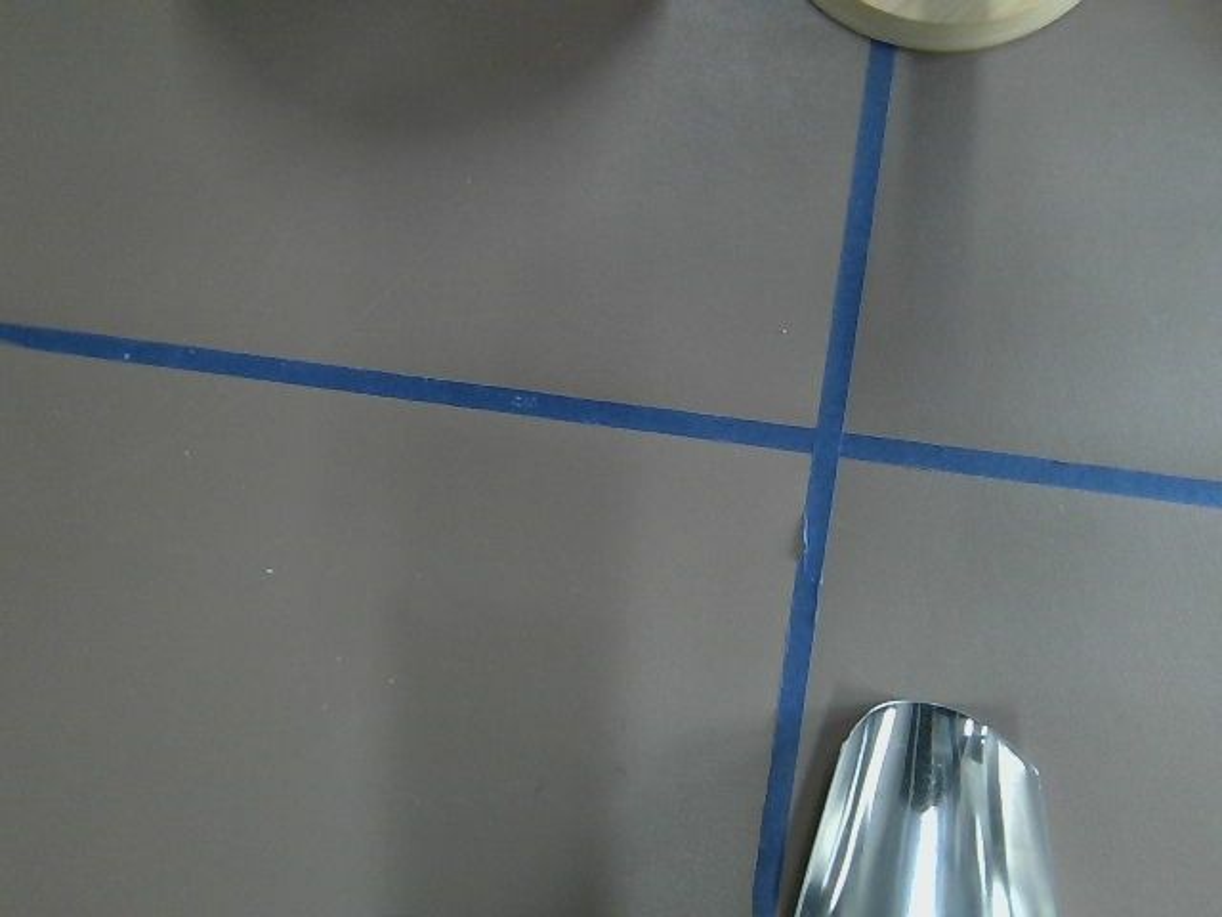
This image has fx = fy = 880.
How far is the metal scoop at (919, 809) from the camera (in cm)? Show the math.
True size ~ 8.2 cm
Edge pixels: (821, 809), (1043, 809)
Size in the image = 1043 - 821 = 222 px
Depth = focal length * true size / size in the image = 880 * 8.2 / 222 = 32.5 cm
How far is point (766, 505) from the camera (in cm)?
34.5
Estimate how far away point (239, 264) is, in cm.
36.2
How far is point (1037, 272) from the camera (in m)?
0.340
